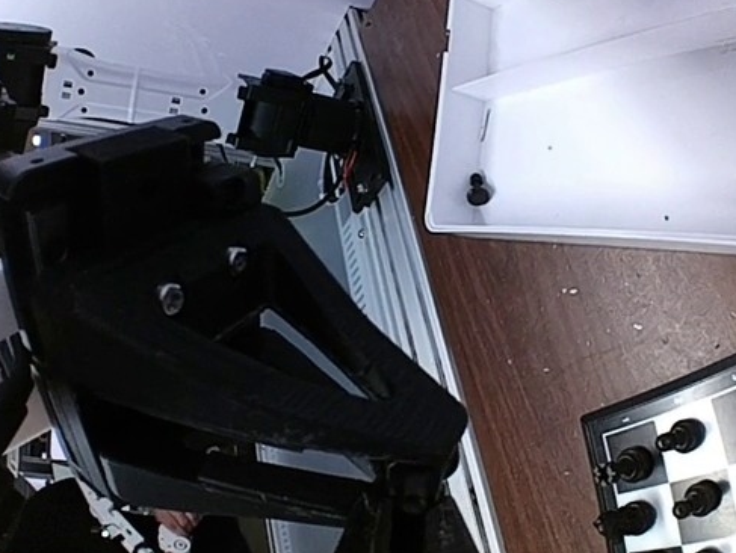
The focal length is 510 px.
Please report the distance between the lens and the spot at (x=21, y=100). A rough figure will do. 14 inches
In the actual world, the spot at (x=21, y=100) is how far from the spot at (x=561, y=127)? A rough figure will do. 17 inches
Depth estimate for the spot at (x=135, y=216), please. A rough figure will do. 4 inches
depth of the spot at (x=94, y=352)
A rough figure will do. 3 inches
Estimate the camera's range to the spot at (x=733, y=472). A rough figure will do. 7 inches
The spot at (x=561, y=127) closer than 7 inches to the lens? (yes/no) no
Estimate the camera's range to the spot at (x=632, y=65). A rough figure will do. 10 inches
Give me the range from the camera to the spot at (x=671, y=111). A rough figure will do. 9 inches
